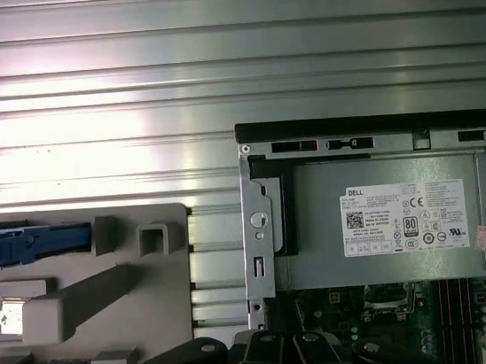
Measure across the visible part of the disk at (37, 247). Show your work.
True size ≈ 2.5 cm
Opposite edges: (34, 226), (39, 259)
Size in pixels = sqrt((39 - 34)^2 + (259 - 226)^2) = 33 px
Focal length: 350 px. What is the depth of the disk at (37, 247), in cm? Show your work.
Distance = focal length * true size / size in pixels = 350 * 2.5 / 33 = 26.5 cm
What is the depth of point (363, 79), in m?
0.38
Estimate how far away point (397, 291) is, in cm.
34.3
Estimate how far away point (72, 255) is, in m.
0.37
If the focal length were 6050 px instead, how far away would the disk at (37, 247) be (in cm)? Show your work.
Distance = focal length * true size / size in pixels = 6050 * 2.5 / 33 = 458.3 cm
